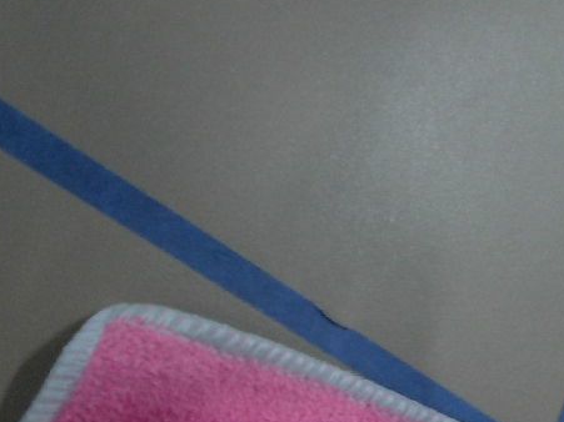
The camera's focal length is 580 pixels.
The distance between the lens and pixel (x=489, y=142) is 7.6in.
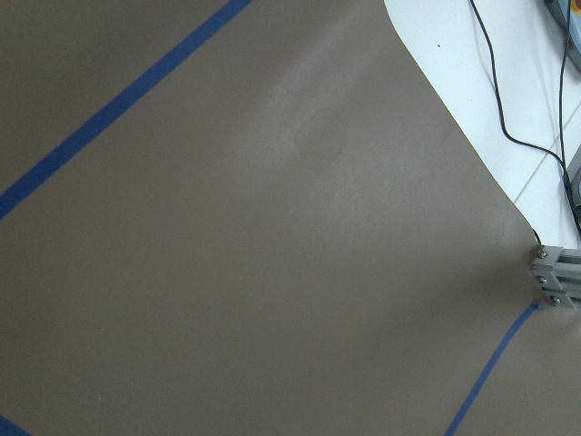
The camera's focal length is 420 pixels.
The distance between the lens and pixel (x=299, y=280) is 12.9in.
